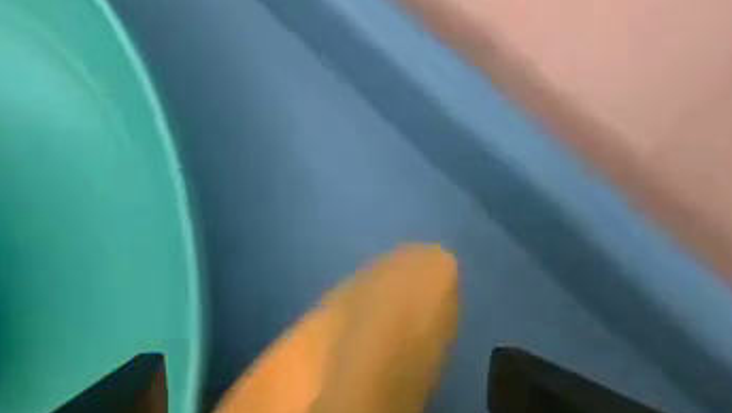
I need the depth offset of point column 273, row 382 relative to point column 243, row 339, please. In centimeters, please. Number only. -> -2.6
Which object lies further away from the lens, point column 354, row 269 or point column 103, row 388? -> point column 354, row 269
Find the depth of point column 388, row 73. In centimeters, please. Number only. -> 14.1
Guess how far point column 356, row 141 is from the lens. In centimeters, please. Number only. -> 14.8
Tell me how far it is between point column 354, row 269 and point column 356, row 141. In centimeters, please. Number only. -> 2.7
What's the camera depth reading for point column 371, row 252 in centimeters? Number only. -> 14.9
